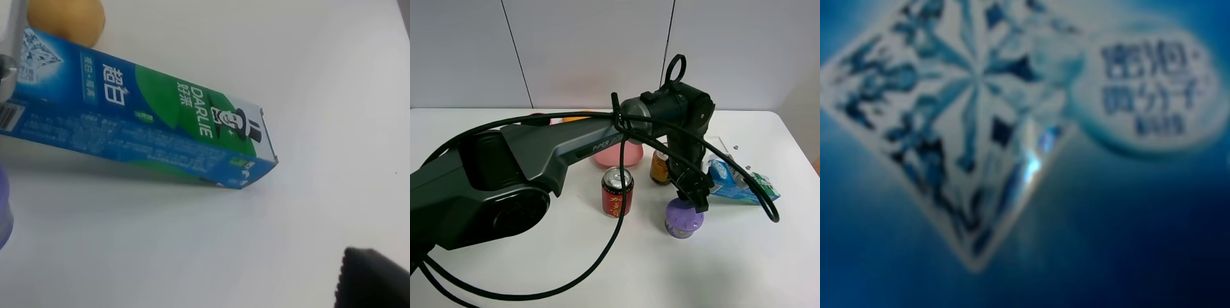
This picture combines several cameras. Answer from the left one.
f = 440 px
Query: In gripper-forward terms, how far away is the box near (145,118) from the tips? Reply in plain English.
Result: The axial distance from the jaws to the box near (145,118) is 22.0 cm.
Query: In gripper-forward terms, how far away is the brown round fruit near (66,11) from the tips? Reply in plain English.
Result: The axial distance from the jaws to the brown round fruit near (66,11) is 37.4 cm.
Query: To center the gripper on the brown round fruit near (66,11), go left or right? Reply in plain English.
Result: The lateral correction needed for the brown round fruit near (66,11) is to the left.
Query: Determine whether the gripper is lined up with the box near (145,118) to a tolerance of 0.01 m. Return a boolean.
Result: False
